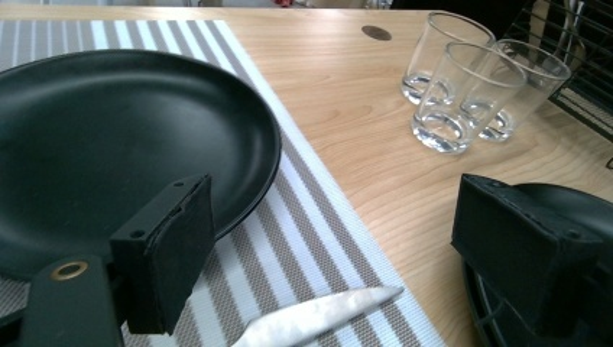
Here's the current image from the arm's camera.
> quick q: the spot at <152, 58> under 61 cm from the cam? Yes or no?
Yes.
> Which of the spot at <576, 42> or the knife blade at <318, 320> is the shorter distance from the camera?
knife blade at <318, 320>
> Along the viewing direction, how far away is the spot at <151, 266> in cm? Leave out the unit.
6.2
> the camera and the spot at <87, 132> less than 50 cm apart? Yes or no?
Yes.
> Compare the depth of the spot at <26, 41> and the spot at <193, 242>; which is closer to the camera?
spot at <193, 242>
